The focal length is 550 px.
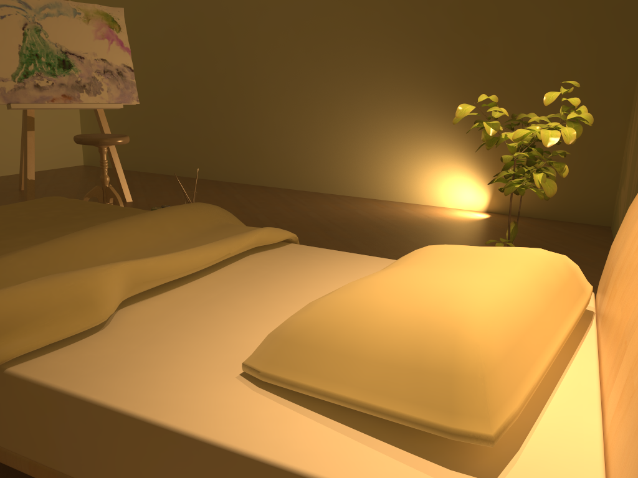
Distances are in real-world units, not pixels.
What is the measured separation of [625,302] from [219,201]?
3688 millimetres

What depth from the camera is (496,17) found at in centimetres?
403

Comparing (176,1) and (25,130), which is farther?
(176,1)

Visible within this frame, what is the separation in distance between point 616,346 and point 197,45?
16.0ft

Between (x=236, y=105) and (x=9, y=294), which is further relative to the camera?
(x=236, y=105)

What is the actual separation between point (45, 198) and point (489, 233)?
2697mm

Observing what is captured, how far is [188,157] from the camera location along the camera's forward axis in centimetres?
547

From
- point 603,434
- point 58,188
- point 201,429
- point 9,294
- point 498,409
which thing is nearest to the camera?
point 498,409

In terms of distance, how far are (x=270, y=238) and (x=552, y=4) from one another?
10.5ft

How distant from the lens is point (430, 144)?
14.6 ft

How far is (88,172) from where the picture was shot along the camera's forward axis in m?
5.63

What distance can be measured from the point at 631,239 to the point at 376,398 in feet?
2.46

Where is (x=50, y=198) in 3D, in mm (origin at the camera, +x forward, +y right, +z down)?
(2270, -1102, -165)

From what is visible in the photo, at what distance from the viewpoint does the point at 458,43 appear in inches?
164

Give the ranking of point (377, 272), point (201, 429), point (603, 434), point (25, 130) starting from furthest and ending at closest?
point (25, 130) → point (377, 272) → point (603, 434) → point (201, 429)

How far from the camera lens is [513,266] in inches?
44.6

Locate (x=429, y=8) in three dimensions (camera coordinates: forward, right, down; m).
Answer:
(4.21, 0.84, -1.76)

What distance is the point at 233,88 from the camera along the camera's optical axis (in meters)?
5.08

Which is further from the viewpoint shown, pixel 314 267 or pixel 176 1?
pixel 176 1

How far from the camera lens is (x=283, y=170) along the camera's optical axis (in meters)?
5.06

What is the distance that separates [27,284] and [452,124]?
3766mm

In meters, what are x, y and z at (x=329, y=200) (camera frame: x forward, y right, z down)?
(4.61, 0.09, -0.32)

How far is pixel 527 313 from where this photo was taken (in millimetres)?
995
